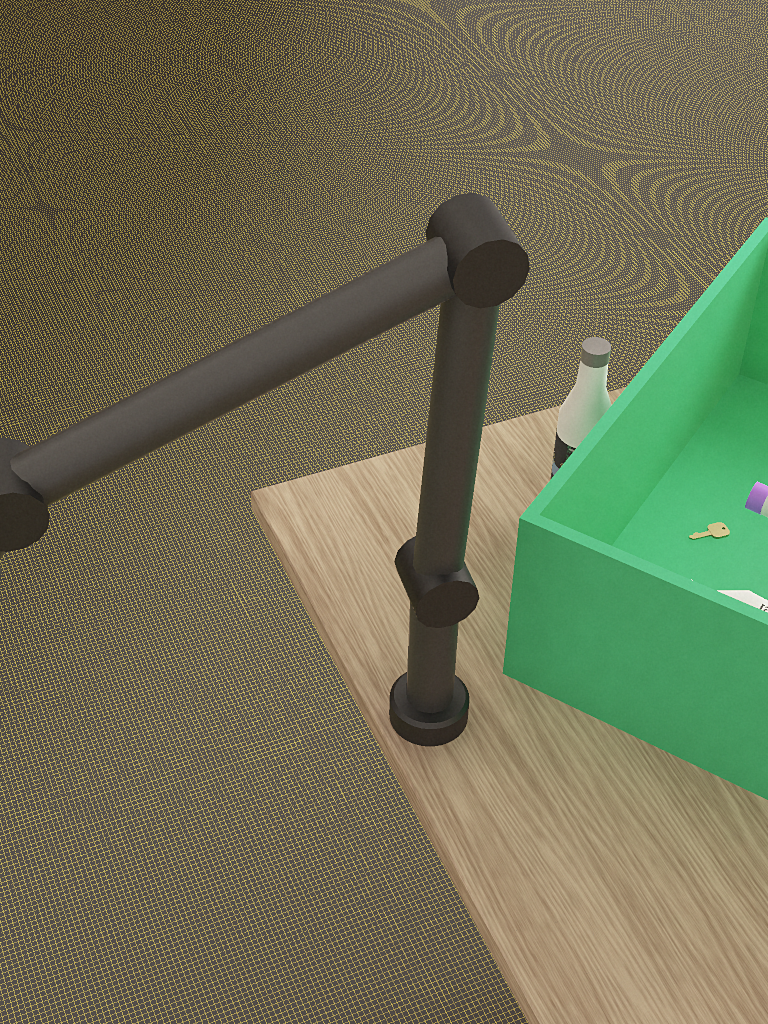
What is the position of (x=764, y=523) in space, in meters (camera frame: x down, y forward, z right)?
(0.013, 1.701, 0.427)

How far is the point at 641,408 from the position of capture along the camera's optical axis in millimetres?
1557

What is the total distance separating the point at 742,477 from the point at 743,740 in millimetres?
442

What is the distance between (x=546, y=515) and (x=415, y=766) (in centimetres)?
27.3

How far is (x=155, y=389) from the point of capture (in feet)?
3.69

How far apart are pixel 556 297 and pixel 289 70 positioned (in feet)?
4.08

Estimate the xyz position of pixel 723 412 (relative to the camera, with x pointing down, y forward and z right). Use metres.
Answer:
(-0.121, 1.841, 0.412)

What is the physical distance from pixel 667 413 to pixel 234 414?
161.1 centimetres

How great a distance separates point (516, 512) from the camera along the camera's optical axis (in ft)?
5.62

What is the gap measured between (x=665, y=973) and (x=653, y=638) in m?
0.29

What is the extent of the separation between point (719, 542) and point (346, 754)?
3.324 feet

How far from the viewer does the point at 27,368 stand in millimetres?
3242

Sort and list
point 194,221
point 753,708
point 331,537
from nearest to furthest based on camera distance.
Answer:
1. point 753,708
2. point 331,537
3. point 194,221

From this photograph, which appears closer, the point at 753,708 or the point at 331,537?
the point at 753,708

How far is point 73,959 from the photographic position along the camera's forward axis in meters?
2.24

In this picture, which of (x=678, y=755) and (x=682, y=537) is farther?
(x=682, y=537)

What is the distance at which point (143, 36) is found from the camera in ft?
14.27

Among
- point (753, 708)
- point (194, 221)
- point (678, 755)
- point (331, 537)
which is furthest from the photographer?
point (194, 221)

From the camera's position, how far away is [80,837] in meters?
2.39

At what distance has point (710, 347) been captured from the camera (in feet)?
5.62

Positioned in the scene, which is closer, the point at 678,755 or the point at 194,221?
the point at 678,755

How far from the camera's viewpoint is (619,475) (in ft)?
5.20

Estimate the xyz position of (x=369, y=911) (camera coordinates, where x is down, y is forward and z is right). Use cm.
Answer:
(60.7, 230.3, -2.2)
